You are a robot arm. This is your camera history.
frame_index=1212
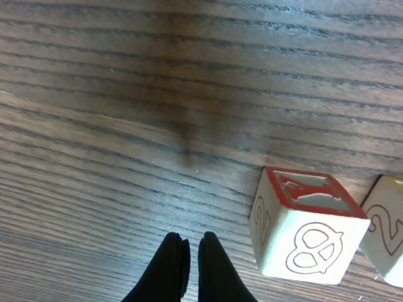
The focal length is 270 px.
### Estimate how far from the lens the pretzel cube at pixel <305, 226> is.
~3.6 inches

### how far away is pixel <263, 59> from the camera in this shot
~3.9 inches

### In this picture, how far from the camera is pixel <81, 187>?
~4.8 inches

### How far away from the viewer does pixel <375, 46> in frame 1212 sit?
~3.8 inches

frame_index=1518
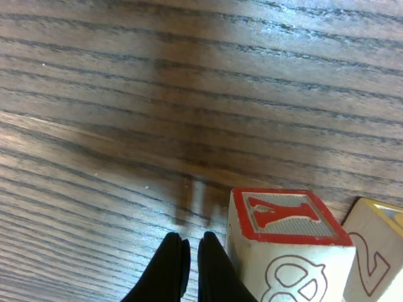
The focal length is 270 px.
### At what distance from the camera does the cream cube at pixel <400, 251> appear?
~3.1 inches

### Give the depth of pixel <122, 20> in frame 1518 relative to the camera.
~3.2 inches

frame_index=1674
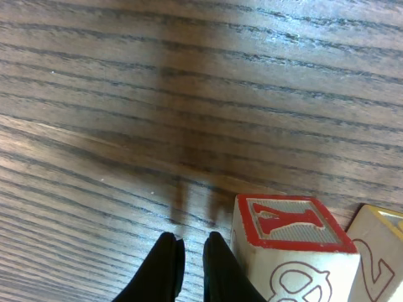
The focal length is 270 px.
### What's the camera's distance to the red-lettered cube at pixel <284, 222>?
~3.3 inches

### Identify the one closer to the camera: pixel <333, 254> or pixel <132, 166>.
pixel <333, 254>

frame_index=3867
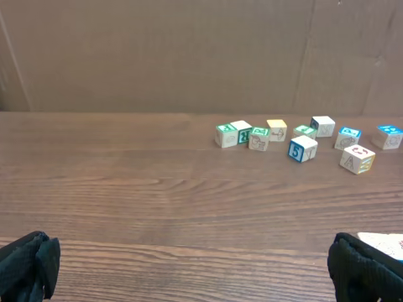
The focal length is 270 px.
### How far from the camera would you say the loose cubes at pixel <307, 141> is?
~17.3 inches

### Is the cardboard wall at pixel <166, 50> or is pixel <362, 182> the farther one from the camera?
the cardboard wall at pixel <166, 50>

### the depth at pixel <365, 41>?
~21.0 inches

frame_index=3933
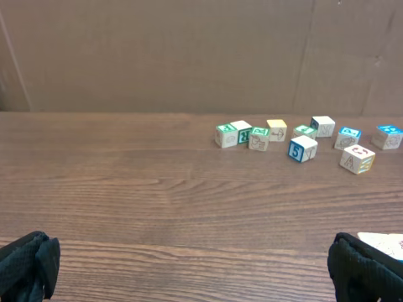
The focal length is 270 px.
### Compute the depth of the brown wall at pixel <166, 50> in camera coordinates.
~22.3 inches

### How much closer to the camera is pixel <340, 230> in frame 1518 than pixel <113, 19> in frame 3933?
18.3 inches

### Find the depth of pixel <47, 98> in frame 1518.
~3.5 inches

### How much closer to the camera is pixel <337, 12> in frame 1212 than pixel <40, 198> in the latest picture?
10.5 inches

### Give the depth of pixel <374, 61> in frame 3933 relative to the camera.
~21.7 inches

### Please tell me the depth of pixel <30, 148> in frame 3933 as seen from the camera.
~18.8 inches

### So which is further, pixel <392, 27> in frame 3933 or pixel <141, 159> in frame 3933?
pixel <392, 27> in frame 3933

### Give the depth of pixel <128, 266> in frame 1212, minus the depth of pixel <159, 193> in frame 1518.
1.6 inches

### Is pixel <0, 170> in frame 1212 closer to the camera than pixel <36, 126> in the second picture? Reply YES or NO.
NO

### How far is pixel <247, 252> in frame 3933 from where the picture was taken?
~11.5 inches

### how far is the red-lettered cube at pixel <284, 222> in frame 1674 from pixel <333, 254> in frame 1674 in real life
~0.6 inches

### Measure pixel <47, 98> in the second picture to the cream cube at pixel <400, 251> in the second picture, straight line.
~4.6 inches

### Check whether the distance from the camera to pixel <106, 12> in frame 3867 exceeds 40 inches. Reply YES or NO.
NO

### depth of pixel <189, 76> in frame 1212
~4.0 inches

